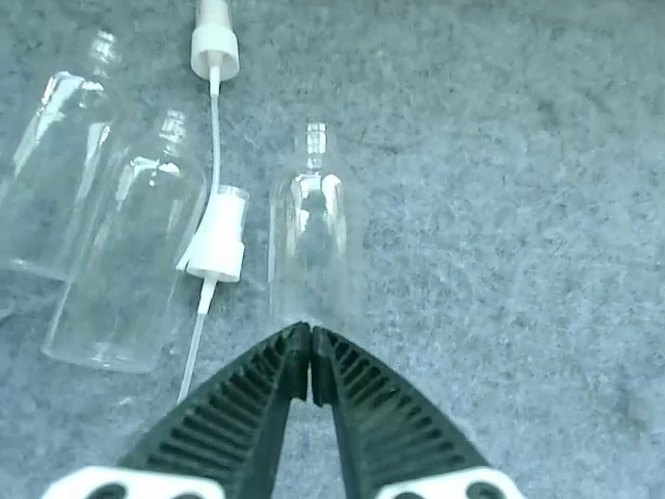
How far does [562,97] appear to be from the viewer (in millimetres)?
260

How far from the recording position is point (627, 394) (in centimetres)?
22.5

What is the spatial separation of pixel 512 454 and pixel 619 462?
52 mm

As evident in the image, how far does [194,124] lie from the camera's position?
0.232 m

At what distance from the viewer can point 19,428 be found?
0.634 feet

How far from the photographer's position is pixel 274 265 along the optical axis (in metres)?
0.220

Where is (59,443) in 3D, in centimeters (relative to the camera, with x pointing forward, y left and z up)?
(19.4, 11.8, -8.0)

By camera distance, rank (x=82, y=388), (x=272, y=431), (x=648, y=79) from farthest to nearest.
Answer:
(x=648, y=79), (x=82, y=388), (x=272, y=431)

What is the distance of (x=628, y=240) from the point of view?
24.4 cm

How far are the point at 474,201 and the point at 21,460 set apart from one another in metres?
0.233

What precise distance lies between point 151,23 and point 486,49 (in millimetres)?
180

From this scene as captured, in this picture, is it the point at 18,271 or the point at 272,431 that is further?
the point at 18,271

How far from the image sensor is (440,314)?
0.224 metres

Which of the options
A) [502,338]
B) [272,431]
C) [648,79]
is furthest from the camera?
[648,79]

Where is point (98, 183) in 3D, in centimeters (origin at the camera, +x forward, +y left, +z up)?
(22.0, 11.5, 3.1)

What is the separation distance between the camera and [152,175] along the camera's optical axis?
22.4cm

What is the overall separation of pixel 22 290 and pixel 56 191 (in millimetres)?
47

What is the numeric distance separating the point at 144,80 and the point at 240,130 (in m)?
0.054

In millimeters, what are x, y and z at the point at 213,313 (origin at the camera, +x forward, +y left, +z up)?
(213, 59, -29)

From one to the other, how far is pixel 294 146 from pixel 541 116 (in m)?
0.136

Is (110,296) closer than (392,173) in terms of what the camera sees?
Yes

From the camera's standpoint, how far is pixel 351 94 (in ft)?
0.807

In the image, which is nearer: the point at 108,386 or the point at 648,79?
the point at 108,386
